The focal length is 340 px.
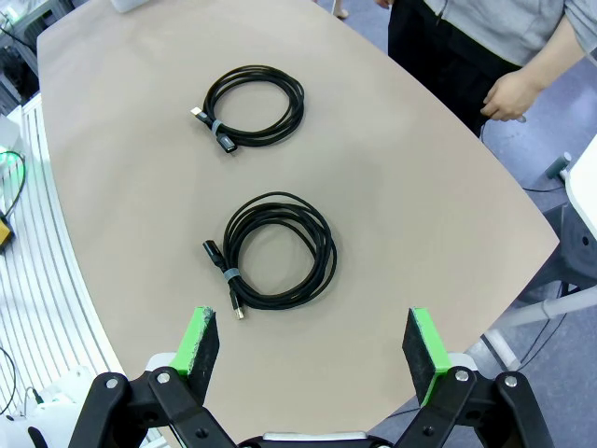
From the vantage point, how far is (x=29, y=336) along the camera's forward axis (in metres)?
0.510

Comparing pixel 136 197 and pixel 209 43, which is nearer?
pixel 136 197

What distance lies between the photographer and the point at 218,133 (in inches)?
17.66

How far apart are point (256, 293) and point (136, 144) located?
30.9 cm

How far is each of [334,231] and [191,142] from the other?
0.247m

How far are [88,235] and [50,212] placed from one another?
1.011 feet

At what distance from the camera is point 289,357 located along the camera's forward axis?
36.6 cm

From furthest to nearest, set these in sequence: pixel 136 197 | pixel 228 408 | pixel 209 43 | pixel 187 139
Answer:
pixel 209 43 > pixel 187 139 > pixel 136 197 > pixel 228 408

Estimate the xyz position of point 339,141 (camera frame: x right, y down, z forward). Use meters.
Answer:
(0.054, -0.128, 0.460)

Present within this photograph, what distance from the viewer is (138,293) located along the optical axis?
1.292 ft

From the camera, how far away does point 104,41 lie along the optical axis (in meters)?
0.584

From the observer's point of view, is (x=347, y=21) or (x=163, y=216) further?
(x=347, y=21)

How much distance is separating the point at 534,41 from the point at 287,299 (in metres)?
0.615

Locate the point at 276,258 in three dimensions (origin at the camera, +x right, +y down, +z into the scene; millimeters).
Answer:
(-29, 30, 406)

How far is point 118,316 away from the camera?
38.4 centimetres

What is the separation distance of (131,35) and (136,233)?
1.576 ft

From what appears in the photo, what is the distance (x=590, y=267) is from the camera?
2.715 ft

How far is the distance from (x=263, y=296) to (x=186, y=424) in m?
0.300

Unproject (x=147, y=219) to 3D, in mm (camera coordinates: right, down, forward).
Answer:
(-208, -18, 428)

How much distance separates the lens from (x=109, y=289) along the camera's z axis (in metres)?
0.396

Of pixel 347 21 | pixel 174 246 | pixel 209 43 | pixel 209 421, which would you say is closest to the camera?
pixel 209 421

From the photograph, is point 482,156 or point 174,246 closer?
point 174,246

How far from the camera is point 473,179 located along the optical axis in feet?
1.432
